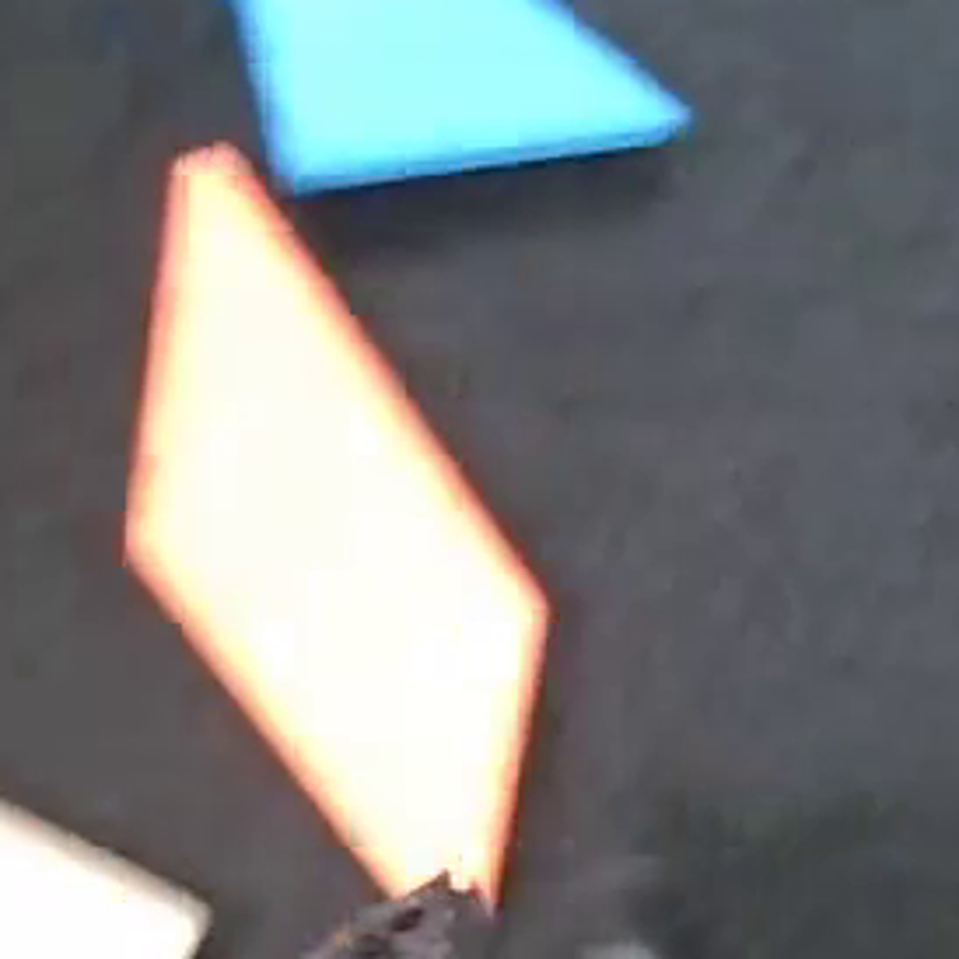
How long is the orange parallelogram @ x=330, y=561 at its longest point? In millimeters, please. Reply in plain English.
The overall length of the orange parallelogram @ x=330, y=561 works out to 60mm.
